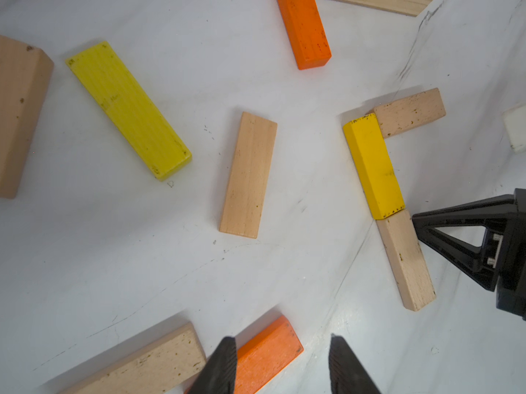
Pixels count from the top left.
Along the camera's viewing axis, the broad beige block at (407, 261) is 9.1 inches out.
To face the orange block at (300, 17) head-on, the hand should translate 0.6 inches to the right and 5.2 inches up.
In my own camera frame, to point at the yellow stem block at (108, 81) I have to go up.
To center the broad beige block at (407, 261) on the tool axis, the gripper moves 4.6 inches to the right and 2.2 inches down.
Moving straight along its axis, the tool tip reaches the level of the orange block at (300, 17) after 7.7 inches.
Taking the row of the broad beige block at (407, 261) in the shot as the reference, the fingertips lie below it.
